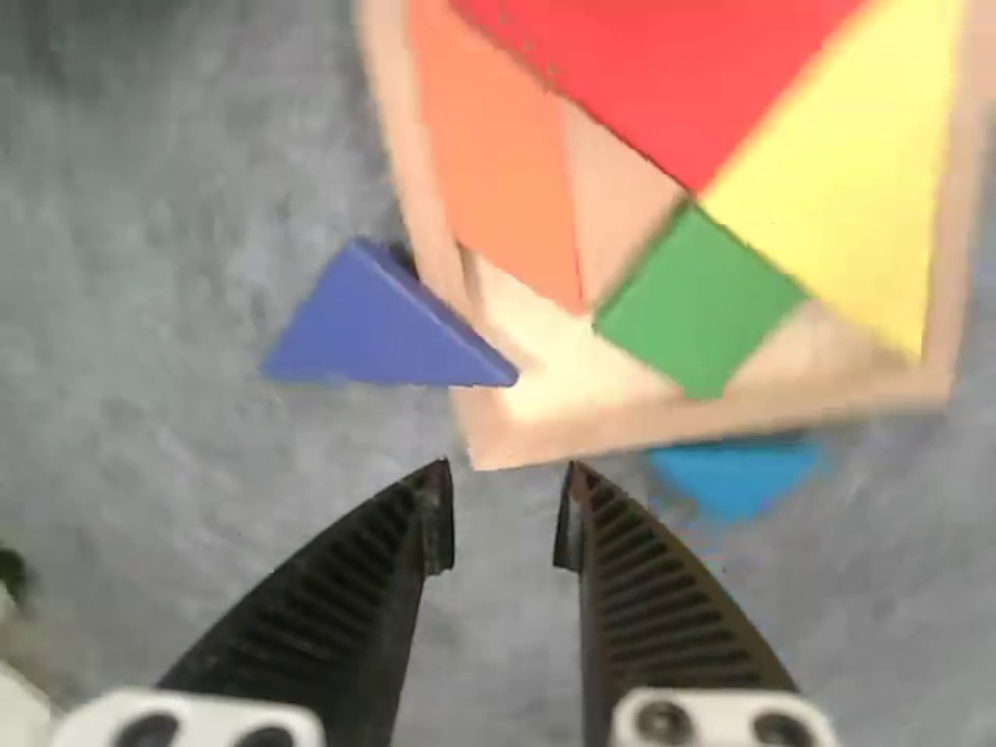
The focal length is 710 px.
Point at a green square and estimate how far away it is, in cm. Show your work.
Position in the image: (701, 302)
Edge pixels: (651, 366), (746, 247)
Span in pixels = √((746 - 651)² + (366 - 247)²) = 152 px
True span ≈ 3.5 cm
Distance = focal length × true span / span in pixels = 710 × 3.5 / 152 = 16.3 cm
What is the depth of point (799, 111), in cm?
14.6
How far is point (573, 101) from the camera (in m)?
0.15
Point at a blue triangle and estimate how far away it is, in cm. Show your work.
Position in the image: (371, 326)
Edge pixels: (389, 384), (392, 258)
Span in pixels = √((392 - 389)² + (384 - 258)²) = 126 px
True span ≈ 3.2 cm
Distance = focal length × true span / span in pixels = 710 × 3.2 / 126 = 18.0 cm
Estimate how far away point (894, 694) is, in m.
0.25
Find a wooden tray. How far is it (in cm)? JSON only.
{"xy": [582, 400], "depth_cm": 18.6}
